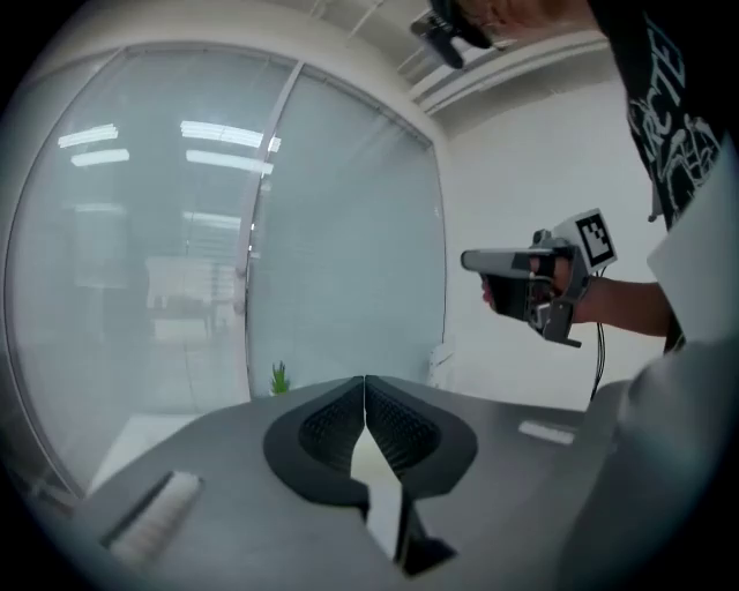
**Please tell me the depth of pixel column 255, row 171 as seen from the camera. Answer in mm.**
~436 millimetres

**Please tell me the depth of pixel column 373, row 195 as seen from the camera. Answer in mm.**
~749 millimetres

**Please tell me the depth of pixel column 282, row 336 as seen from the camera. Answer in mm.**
~513 millimetres

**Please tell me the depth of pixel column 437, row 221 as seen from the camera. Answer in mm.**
~1090 millimetres

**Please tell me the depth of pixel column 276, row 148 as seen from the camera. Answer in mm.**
~470 millimetres

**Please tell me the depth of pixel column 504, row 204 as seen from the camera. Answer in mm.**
~932 millimetres

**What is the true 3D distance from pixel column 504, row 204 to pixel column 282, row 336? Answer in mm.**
~1461 millimetres

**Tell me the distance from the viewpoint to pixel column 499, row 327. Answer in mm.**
~949 millimetres

